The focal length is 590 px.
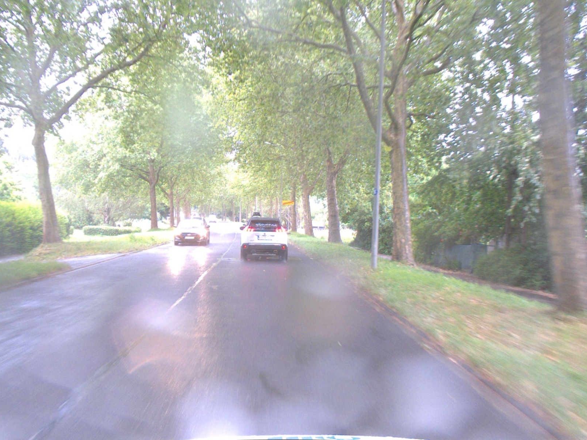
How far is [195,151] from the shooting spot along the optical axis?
5943cm

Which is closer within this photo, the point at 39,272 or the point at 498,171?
the point at 39,272

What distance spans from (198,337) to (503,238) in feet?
72.0

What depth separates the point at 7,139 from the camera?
27986 mm

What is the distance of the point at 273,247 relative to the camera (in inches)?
829

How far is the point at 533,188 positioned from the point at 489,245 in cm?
594

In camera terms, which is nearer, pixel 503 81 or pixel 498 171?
pixel 503 81

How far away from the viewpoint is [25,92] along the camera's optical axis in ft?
86.3

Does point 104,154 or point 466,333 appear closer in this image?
point 466,333

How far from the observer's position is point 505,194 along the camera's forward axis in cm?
2493

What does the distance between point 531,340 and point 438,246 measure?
2831 cm

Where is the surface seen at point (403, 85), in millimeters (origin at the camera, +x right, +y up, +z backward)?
(3936, 4602, -21339)

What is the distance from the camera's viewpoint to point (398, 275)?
1426 cm

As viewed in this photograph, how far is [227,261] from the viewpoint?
69.0ft

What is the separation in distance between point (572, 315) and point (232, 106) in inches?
1197

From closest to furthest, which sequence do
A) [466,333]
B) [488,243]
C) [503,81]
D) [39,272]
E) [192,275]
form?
[466,333], [39,272], [192,275], [503,81], [488,243]

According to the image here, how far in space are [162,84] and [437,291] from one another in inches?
991

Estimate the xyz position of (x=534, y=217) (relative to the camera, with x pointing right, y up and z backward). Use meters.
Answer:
(10.33, 0.10, -25.55)

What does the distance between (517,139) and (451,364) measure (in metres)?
15.5

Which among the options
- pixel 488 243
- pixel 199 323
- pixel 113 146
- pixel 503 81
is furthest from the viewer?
pixel 113 146

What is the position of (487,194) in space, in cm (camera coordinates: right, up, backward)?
(836, 107, -2564)

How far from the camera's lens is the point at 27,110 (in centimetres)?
2640

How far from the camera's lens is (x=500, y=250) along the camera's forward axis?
24788 millimetres
